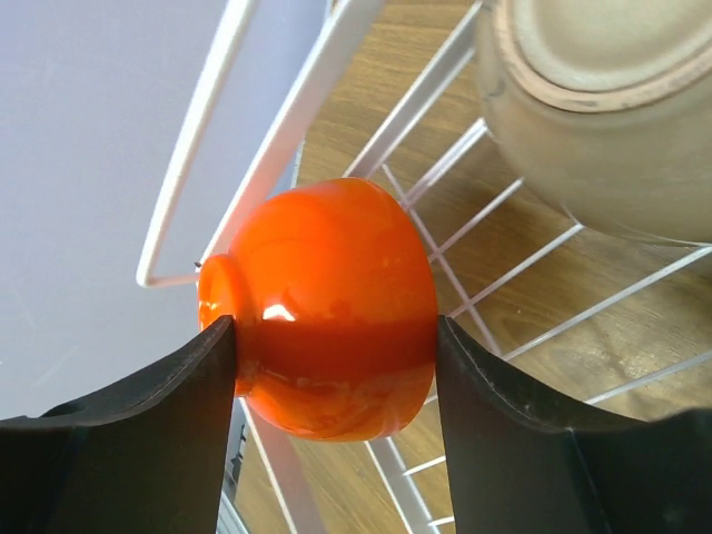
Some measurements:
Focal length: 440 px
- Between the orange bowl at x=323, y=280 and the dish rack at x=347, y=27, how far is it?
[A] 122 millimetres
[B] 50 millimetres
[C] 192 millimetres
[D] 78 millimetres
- [D] 78 millimetres
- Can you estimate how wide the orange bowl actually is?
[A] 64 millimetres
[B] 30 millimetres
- [A] 64 millimetres
